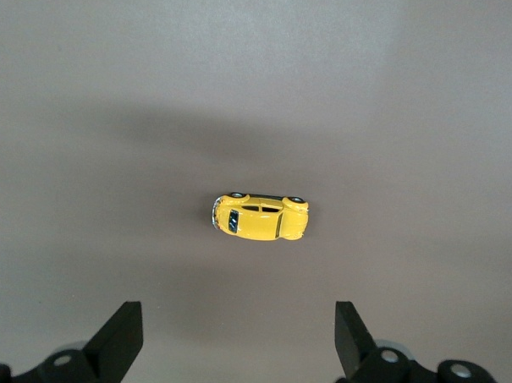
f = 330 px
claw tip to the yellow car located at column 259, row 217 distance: 7.5 inches
